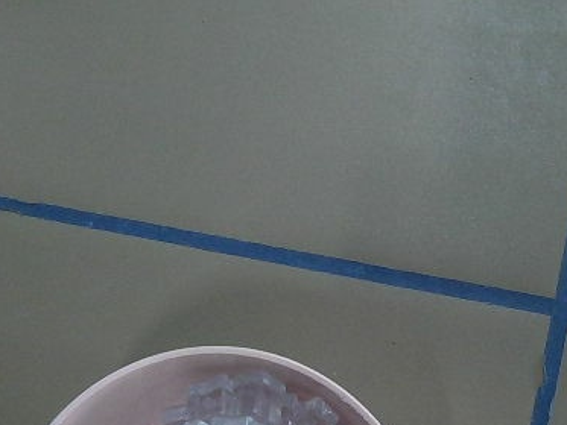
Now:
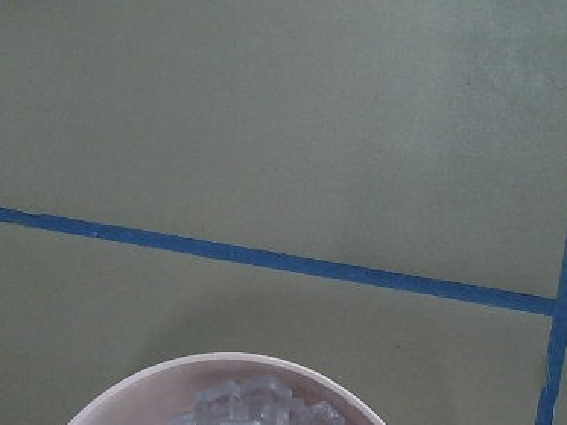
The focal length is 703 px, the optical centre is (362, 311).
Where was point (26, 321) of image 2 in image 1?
[19, 310]
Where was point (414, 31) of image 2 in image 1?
[416, 24]
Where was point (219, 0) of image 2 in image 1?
out of view
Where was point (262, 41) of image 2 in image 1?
[262, 32]
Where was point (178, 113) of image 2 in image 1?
[177, 103]
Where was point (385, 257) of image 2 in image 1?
[383, 253]
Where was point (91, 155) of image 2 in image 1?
[88, 144]
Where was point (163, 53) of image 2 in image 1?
[162, 43]
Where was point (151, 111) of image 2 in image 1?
[149, 101]
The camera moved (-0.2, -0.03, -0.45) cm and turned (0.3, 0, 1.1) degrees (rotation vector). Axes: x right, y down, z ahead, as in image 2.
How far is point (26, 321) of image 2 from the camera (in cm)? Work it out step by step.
In image 1: (19, 310)
Lens distortion: small
Without the rotation = (19, 310) rotated by (-0.3, 0, -1.1) degrees = (19, 320)
Shift in x = 19 - 26 = -7 px, too small to triangulate
Depth by eye: about 44.3 cm
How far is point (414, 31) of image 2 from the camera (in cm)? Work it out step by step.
In image 1: (416, 24)
Lens distortion: small
Without the rotation = (416, 24) rotated by (-0.3, 0, -1.1) degrees = (410, 27)
Shift in x = 410 - 414 = -4 px, too small to triangulate
Depth by eye: about 43.5 cm
